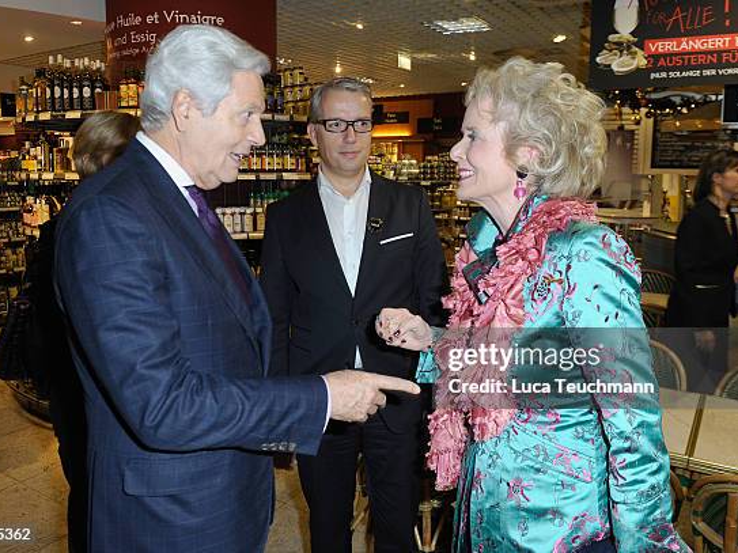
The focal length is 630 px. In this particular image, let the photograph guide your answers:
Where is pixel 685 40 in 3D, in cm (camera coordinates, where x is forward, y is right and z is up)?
(469, 234, 175)

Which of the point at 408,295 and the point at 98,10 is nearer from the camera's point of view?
the point at 408,295

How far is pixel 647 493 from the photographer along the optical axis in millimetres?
1333

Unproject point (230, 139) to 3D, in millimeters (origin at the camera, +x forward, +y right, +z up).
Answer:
(1515, -335, 332)

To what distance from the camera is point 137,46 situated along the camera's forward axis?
478cm

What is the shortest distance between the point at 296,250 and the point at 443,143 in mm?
14926

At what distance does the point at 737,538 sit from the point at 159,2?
482 cm

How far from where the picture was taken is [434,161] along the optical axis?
1148 centimetres

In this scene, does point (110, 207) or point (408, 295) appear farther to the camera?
point (408, 295)

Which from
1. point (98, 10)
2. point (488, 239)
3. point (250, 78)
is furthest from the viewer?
point (98, 10)

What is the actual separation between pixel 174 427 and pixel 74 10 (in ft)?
20.5

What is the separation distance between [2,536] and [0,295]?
18.8ft

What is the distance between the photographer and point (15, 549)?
3.14 metres

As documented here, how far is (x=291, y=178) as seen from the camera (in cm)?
515

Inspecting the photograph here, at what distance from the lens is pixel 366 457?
2.45 m

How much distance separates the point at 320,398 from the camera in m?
1.41

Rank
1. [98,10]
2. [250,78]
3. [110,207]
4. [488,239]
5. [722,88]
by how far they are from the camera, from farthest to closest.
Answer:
[722,88] → [98,10] → [488,239] → [250,78] → [110,207]

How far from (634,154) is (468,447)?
12.1m

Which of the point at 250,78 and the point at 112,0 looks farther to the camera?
the point at 112,0

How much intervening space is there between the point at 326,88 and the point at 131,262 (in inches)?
64.0

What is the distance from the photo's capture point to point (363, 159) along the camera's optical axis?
8.45 ft

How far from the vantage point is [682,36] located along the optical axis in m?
4.70

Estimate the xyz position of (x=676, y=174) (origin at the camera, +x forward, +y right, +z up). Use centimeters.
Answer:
(1000, 483, 160)
